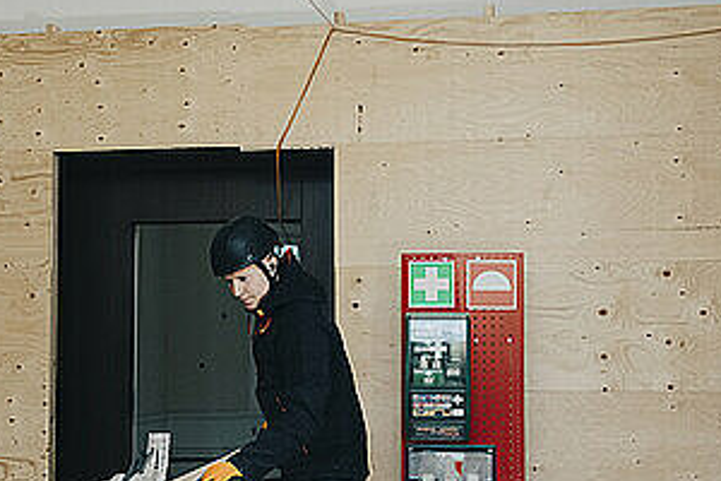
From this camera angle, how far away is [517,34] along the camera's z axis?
4368 mm

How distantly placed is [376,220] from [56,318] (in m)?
1.44

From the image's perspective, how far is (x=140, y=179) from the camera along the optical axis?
467 cm

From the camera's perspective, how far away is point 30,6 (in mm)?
4881

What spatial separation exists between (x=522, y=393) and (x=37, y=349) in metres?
2.03

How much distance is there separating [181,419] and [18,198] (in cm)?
118

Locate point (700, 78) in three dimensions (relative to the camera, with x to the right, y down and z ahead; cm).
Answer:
(135, -64, 426)

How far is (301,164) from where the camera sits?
15.0 ft

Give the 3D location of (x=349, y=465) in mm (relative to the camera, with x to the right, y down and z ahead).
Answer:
(-32, 671, 3107)

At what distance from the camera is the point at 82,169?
4676 millimetres

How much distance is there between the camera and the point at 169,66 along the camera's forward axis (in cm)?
451

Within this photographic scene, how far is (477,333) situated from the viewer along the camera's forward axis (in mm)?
4009

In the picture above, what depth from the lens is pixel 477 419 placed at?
3.99 metres

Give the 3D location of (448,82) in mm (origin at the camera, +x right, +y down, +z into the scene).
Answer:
(358, -641, 4380)

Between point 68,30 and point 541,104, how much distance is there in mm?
2147

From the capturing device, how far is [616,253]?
166 inches

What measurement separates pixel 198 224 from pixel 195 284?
0.26 m

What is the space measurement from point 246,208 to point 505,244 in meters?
1.14
